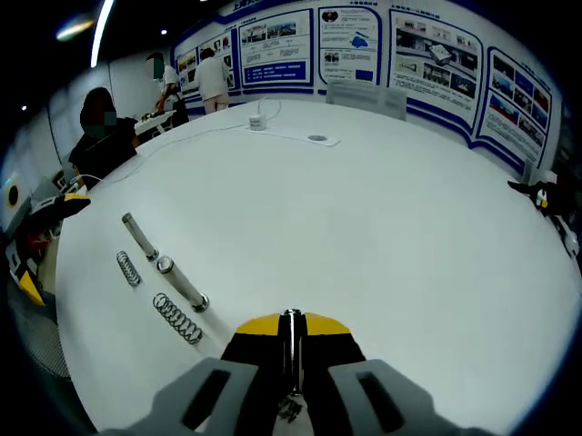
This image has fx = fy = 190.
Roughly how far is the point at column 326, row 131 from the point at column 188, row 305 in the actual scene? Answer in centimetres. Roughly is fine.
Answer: approximately 46 centimetres
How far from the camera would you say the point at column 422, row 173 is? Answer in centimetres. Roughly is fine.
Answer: approximately 29 centimetres
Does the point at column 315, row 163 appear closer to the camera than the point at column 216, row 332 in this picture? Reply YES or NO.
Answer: NO
